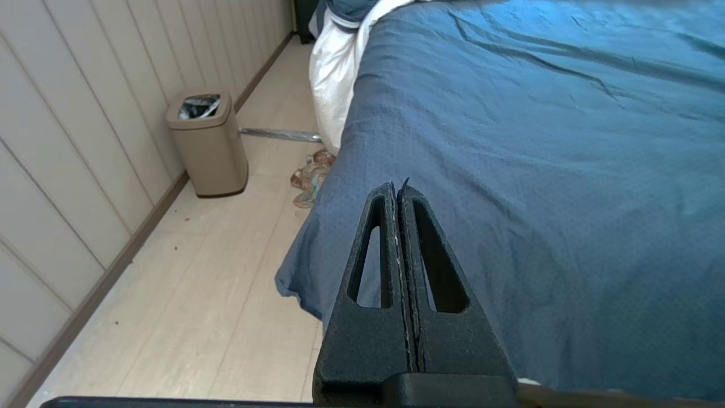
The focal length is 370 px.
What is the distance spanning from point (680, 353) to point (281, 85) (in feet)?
6.02

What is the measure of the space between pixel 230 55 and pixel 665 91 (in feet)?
5.06

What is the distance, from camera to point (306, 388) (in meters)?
0.90

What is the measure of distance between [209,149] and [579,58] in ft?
3.40

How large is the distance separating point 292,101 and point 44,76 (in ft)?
3.43

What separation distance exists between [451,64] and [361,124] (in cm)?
22.4

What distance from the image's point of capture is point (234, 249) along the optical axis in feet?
3.90

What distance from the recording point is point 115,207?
109.4 cm

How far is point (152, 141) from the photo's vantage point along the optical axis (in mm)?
1187

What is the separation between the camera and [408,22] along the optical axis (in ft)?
2.61

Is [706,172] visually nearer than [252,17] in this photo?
Yes

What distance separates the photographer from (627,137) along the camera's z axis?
0.49 m

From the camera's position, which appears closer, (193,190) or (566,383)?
(566,383)

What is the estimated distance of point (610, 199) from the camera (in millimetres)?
414

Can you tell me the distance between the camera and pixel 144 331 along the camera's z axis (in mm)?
1033

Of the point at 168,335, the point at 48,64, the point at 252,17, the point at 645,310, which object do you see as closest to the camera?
the point at 645,310

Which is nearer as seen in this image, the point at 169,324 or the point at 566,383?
the point at 566,383

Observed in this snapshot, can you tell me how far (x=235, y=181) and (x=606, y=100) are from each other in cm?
112.7

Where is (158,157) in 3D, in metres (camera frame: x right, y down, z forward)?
(-0.687, -0.177, 1.229)

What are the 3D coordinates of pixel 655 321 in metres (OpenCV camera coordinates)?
(0.319, 0.121, 0.400)

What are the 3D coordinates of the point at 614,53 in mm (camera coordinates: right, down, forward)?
(467, -292, 678)

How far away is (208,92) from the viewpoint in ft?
4.09

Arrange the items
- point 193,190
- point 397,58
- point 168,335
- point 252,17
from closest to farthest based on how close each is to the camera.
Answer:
point 397,58 → point 168,335 → point 193,190 → point 252,17
